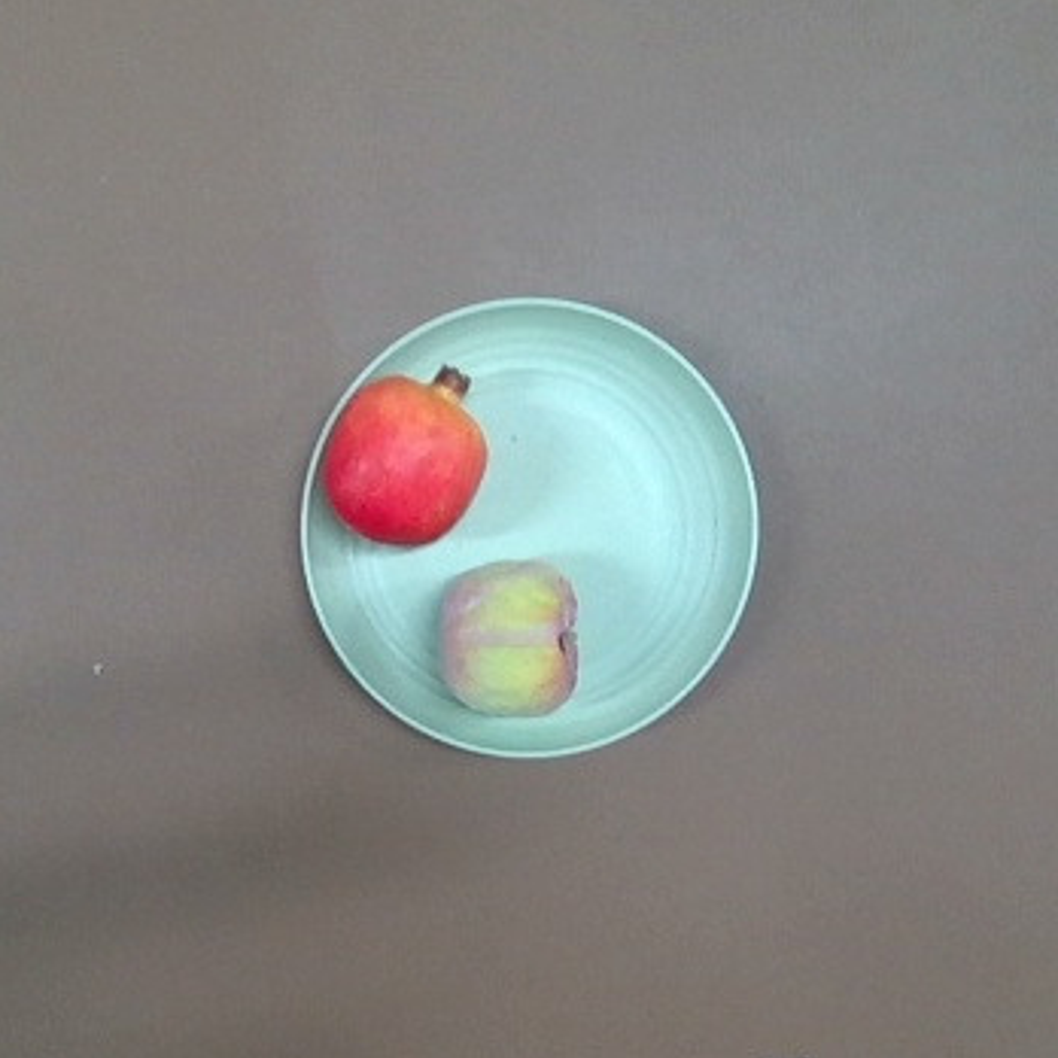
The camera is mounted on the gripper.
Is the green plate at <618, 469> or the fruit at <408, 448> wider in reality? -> the green plate
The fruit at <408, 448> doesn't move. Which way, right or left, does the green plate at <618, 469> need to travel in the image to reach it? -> left
